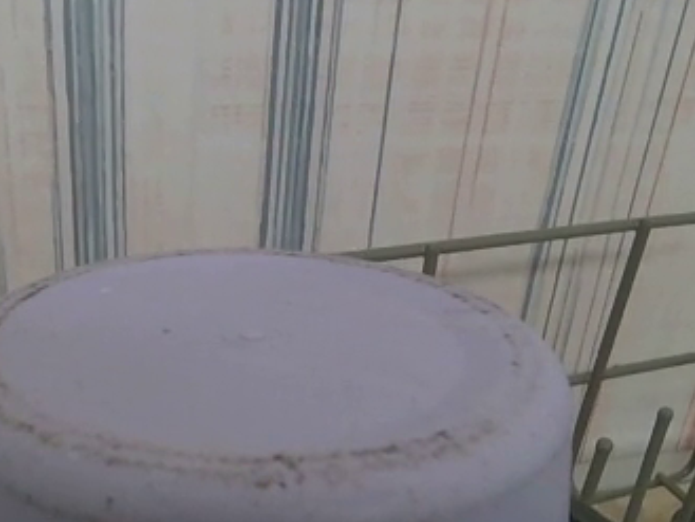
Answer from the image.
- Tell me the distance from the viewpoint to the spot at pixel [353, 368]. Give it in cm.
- approximately 7.9cm
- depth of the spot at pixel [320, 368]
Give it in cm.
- approximately 7.8cm
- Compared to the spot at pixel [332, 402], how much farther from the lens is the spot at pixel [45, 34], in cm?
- approximately 21.9cm
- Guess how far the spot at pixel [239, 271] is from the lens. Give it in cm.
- approximately 9.9cm
